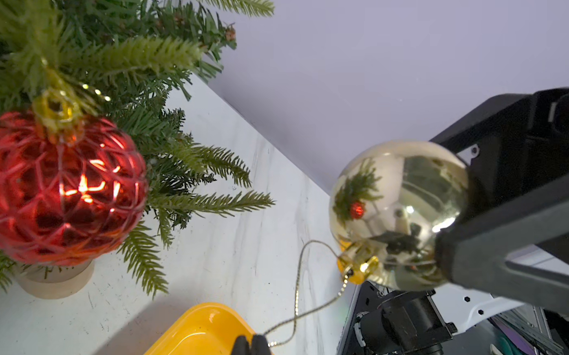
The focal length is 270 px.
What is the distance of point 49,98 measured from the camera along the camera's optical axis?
7.0 cm

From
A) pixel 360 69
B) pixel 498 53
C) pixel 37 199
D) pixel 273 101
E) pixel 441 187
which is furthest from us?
pixel 273 101

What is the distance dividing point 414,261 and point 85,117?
124mm

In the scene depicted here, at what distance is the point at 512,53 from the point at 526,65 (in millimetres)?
28

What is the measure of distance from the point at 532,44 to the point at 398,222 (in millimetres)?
552

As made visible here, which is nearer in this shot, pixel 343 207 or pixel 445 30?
pixel 343 207

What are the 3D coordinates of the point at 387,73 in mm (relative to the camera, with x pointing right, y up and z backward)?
(198, 189, -580)

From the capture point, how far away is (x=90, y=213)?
80 millimetres

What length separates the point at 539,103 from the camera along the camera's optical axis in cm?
14.5

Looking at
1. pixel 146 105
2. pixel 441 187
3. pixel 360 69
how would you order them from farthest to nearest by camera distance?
pixel 360 69, pixel 146 105, pixel 441 187

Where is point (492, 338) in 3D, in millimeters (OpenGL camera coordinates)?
(480, -353, -674)

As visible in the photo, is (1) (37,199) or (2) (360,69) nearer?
(1) (37,199)

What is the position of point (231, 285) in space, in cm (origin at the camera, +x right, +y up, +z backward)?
(-8.3, -15.6, -40.8)

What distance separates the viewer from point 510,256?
0.104 meters

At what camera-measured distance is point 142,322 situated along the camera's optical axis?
0.315 meters

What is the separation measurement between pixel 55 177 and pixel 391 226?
0.367ft

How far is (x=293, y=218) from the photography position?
1.856 ft

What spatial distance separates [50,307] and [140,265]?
0.756 feet

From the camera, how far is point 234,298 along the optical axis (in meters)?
0.399

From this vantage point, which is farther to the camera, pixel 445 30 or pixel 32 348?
pixel 445 30

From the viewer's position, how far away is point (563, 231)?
0.093 meters

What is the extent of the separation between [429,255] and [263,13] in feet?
0.587

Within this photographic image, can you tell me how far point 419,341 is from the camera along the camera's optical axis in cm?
38.1
